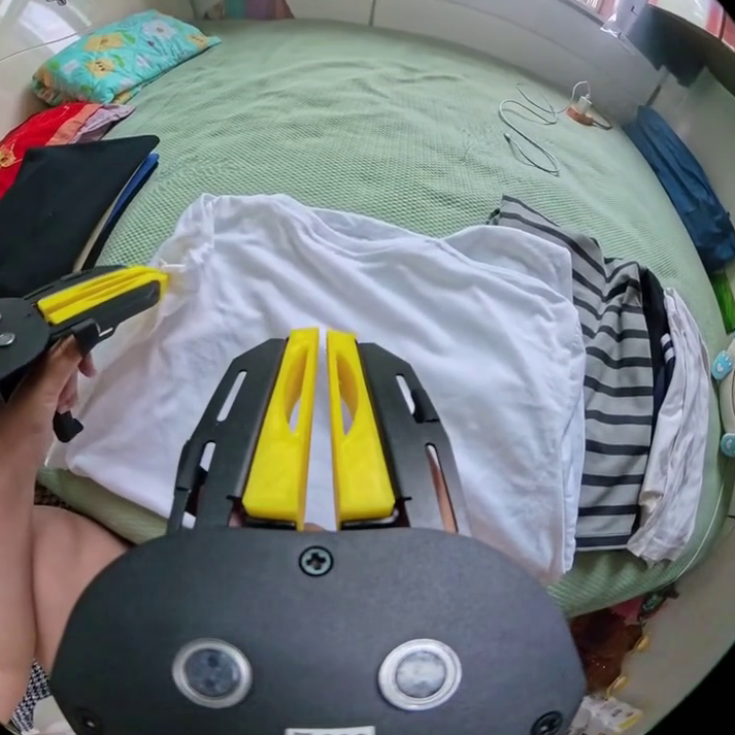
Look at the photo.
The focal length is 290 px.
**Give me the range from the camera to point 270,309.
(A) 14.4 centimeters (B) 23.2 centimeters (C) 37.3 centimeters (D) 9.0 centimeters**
(B)

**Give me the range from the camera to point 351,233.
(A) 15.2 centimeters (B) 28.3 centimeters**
(B)

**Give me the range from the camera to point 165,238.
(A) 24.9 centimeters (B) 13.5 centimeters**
(A)

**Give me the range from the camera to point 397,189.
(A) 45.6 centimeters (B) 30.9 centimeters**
(B)

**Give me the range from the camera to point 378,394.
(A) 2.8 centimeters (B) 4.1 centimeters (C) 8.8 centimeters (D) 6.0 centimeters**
(C)

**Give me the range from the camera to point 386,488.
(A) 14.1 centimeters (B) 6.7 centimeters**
(B)

